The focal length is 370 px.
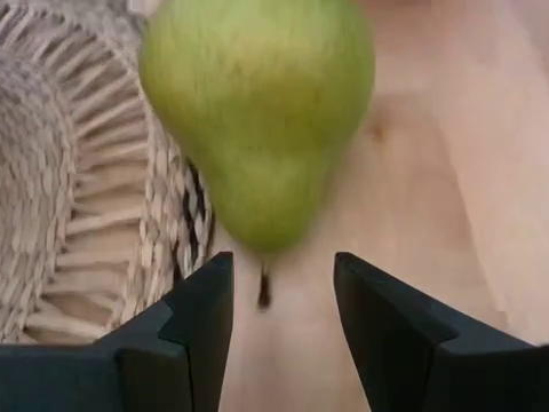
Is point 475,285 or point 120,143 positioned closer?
point 475,285

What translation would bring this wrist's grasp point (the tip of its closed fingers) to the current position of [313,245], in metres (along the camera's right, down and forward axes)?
(0.012, -0.005, 0.032)

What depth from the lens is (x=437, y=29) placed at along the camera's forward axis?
180 mm

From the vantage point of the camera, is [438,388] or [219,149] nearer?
[438,388]

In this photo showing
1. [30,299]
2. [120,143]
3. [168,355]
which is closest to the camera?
[168,355]

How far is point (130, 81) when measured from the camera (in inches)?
7.29

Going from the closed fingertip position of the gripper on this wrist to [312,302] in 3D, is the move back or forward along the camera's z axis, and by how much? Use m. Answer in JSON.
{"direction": "forward", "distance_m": 0.023}

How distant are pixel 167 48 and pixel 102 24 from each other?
13.7cm

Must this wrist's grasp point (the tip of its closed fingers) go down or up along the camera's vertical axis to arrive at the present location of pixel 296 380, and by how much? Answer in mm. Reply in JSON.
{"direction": "down", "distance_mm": 38}

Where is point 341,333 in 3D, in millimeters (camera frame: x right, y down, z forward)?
(23, 43, 127)

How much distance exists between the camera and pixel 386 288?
0.082 metres

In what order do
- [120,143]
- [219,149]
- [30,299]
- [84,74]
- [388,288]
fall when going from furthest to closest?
[84,74] > [120,143] > [30,299] > [219,149] > [388,288]

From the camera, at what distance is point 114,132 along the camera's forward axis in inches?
6.82

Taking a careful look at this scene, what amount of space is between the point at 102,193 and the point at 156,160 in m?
0.028

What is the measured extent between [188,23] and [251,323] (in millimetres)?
99

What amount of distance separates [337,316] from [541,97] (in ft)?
0.403

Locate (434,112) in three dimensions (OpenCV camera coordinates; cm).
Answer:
(6.7, -3.9, 16.1)

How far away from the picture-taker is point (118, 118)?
0.579 ft

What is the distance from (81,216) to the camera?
156 mm

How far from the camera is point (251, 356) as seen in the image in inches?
5.01

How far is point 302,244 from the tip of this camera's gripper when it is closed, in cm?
3.4

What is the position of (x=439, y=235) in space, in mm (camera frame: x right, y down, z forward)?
(60, 11, 138)

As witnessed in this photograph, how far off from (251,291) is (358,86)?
0.080 metres

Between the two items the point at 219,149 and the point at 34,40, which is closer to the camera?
the point at 219,149

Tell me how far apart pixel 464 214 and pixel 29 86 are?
223 mm

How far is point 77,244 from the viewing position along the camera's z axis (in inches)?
5.90

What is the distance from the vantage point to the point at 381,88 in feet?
0.556
